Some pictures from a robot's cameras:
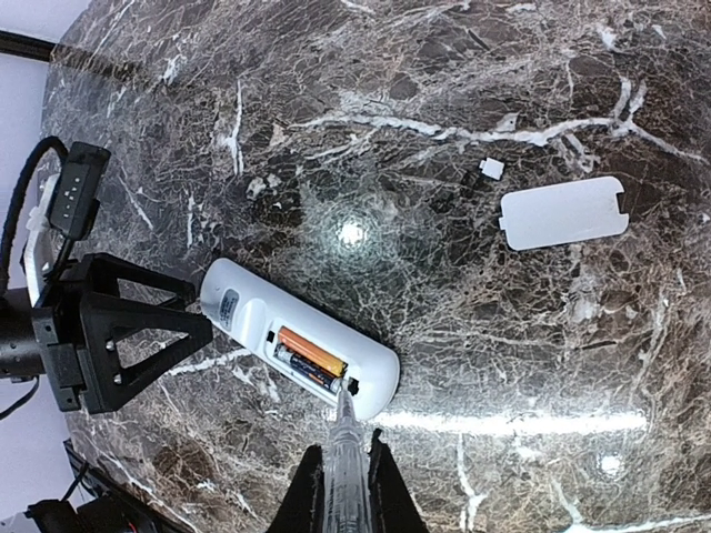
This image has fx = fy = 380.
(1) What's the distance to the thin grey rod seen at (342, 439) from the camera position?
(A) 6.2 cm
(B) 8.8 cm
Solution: B
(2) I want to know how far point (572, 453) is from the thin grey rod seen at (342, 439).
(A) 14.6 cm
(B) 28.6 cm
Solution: A
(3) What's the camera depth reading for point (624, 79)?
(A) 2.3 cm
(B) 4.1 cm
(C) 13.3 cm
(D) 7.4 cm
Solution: C
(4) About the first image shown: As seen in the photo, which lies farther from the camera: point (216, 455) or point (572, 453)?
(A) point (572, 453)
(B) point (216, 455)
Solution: B
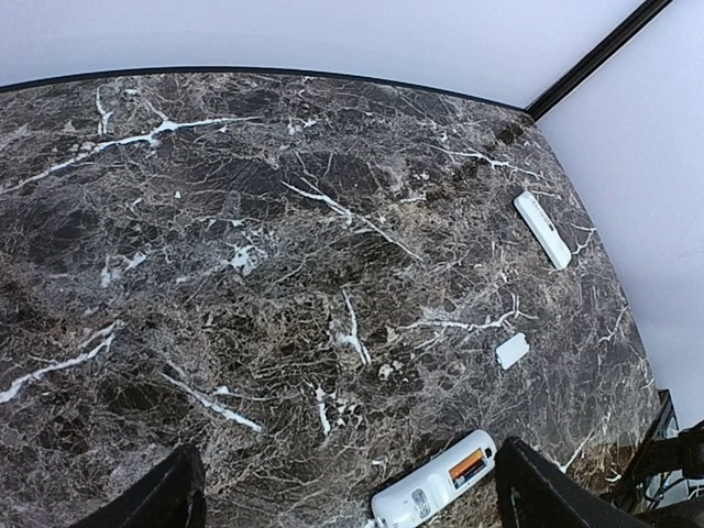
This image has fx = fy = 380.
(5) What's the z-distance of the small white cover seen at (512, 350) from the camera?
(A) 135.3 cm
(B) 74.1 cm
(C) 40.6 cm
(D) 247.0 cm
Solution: C
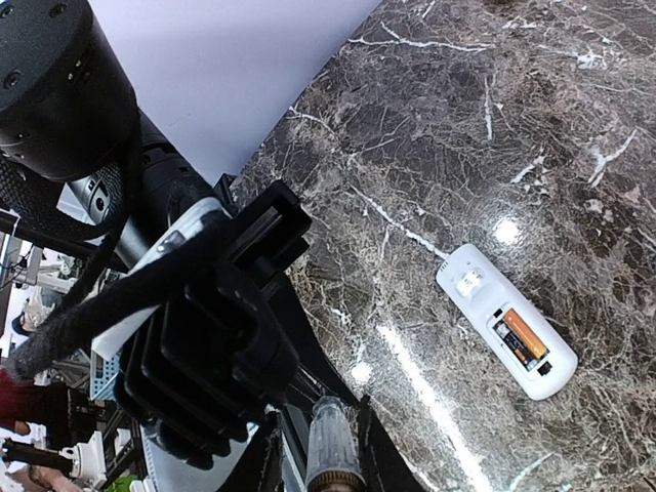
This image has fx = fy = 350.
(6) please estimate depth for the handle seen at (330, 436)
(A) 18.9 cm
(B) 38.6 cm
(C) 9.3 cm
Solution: C
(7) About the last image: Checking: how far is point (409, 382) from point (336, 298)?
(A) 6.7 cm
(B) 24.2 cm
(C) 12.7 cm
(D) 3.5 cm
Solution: C
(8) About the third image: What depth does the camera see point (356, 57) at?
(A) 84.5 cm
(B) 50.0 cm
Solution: B
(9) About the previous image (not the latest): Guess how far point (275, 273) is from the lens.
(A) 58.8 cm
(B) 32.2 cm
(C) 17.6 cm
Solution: B
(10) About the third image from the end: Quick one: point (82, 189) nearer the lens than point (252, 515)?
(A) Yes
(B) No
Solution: A
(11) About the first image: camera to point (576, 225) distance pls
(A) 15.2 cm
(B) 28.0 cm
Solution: A
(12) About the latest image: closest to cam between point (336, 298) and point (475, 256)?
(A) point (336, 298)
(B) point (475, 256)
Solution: B
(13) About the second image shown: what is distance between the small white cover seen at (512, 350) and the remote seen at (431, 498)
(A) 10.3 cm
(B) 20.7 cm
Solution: B
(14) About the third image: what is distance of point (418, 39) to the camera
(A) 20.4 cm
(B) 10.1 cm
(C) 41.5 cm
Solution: C
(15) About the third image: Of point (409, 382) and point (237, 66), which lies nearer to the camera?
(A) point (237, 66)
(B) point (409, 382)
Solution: B
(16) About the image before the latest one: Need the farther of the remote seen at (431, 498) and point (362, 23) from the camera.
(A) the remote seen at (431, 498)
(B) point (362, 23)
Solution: B
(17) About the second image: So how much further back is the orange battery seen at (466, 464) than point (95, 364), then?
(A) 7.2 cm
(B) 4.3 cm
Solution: A
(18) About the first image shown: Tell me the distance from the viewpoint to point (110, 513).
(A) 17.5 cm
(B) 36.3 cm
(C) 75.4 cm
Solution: B
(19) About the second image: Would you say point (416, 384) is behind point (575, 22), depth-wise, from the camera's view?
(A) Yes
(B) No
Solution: B
